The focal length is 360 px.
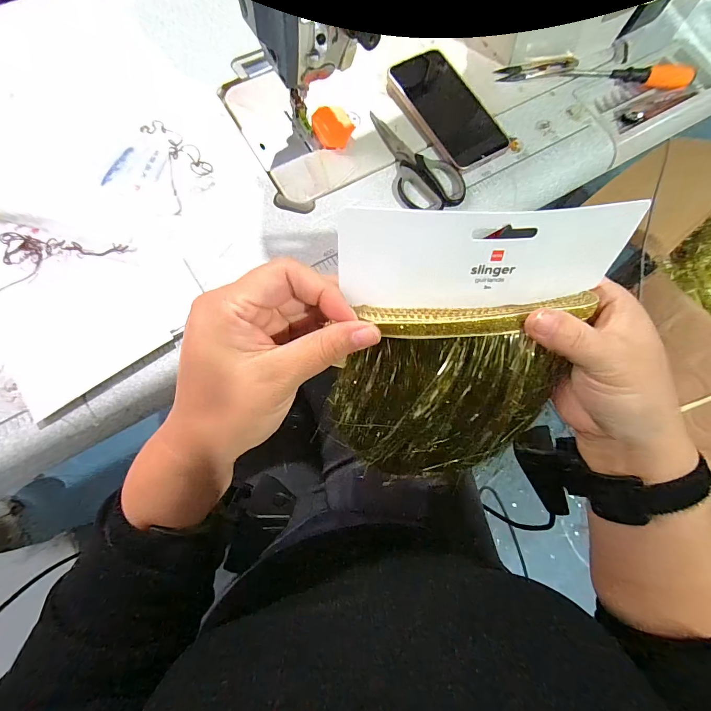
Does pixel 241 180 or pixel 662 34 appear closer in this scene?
pixel 241 180

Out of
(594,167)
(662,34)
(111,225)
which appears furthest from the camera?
(662,34)

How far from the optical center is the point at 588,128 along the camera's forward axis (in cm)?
42.9

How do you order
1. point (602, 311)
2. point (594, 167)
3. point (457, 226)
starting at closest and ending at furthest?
1. point (457, 226)
2. point (602, 311)
3. point (594, 167)

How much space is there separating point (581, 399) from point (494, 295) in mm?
88

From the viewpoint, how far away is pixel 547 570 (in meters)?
0.534

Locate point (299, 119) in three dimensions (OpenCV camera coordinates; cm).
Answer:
(-6.2, -26.1, 40.1)

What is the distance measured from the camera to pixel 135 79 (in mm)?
404

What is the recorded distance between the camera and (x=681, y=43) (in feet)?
1.563

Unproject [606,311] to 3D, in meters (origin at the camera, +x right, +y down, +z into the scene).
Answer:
(0.151, -0.027, 0.218)

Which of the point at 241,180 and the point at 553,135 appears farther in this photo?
the point at 553,135

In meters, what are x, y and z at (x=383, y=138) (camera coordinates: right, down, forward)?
(0.032, -0.243, 0.406)

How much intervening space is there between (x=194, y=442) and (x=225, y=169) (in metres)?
0.313

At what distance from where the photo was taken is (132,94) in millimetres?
396

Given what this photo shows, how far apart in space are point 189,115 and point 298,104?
122mm

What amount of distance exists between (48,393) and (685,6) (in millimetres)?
892

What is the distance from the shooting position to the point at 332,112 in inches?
15.58

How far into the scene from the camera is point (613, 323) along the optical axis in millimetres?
212

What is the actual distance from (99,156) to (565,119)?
522 millimetres

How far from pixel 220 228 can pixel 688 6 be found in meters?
0.690

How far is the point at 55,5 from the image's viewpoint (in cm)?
42.5

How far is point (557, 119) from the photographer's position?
0.427m

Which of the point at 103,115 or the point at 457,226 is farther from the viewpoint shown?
the point at 103,115
